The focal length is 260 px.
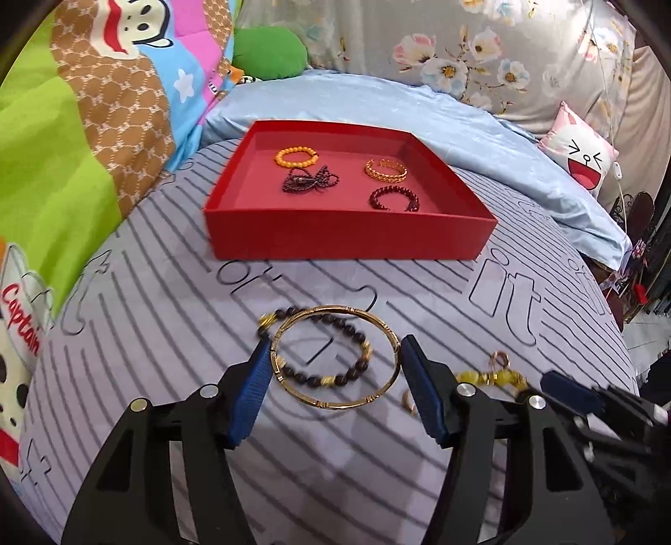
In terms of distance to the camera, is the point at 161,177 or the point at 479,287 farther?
the point at 161,177

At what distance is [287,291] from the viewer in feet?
0.588

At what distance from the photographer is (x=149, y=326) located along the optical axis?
0.142 meters

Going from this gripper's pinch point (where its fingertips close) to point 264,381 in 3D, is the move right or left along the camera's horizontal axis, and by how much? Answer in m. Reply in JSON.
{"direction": "left", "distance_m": 0.029}

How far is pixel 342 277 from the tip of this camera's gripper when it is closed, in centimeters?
7.0

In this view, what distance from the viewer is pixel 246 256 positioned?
0.190 meters

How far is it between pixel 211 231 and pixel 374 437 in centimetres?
16.8

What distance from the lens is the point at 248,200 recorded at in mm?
248

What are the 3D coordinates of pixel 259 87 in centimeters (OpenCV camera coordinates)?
(-21.2, -51.9, 56.5)

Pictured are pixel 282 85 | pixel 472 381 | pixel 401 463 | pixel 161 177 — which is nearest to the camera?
pixel 401 463

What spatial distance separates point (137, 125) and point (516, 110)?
1.383m

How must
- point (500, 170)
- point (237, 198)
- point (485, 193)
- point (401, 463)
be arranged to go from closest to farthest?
1. point (401, 463)
2. point (237, 198)
3. point (485, 193)
4. point (500, 170)

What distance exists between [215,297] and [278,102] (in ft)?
1.456

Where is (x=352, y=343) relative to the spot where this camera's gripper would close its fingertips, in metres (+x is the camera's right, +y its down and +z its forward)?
(0.011, 0.010, 0.028)

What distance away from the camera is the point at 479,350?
0.162 metres

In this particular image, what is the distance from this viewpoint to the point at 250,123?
0.368 m

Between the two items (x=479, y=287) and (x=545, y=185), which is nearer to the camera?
(x=479, y=287)

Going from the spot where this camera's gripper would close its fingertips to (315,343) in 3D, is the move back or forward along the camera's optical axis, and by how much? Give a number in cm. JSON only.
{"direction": "forward", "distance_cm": 2.5}

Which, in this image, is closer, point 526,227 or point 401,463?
point 401,463

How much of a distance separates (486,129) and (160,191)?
0.902 meters

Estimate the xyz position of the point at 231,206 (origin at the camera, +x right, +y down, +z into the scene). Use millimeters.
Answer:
(-99, -63, 226)

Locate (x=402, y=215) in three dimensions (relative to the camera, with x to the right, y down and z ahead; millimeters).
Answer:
(47, -40, 174)

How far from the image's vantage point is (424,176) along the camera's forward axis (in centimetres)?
30.9

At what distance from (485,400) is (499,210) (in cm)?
33.7

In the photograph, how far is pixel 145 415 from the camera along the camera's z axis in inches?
2.15

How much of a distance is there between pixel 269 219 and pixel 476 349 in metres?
0.173

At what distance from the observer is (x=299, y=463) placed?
0.107m
